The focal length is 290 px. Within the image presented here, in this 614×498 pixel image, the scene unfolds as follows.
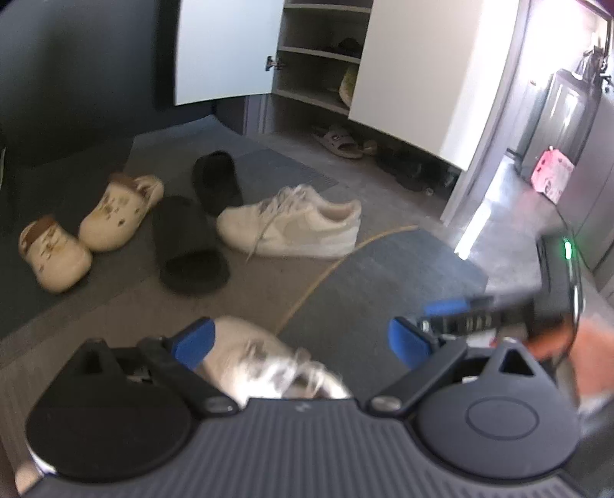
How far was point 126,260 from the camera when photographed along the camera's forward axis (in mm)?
479

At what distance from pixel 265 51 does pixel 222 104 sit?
0.968 feet

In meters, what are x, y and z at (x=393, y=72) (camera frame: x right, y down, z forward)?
(0.241, -0.504, 0.651)

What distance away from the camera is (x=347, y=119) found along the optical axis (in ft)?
3.69

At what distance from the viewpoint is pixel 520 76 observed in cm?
64.2

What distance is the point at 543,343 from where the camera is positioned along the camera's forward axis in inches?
6.15

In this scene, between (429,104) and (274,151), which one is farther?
(274,151)

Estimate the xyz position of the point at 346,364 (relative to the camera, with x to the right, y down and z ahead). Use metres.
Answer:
(0.061, 0.165, 0.409)

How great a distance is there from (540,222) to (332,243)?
3.894 ft

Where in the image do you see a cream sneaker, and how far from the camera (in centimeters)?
[295, 226], 51.9 centimeters

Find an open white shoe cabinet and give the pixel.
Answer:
(318, 57)

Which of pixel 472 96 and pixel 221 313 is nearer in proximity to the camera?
pixel 221 313

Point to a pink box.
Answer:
[553,179]

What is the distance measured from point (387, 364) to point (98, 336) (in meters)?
0.46

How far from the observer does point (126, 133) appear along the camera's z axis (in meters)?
0.84

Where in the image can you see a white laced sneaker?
[268,363]

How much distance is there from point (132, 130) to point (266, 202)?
0.72 m

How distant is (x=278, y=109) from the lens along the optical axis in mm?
1061

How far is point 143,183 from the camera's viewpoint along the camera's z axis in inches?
22.67

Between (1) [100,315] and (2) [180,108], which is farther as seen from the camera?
(2) [180,108]

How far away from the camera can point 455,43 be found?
1.657 feet
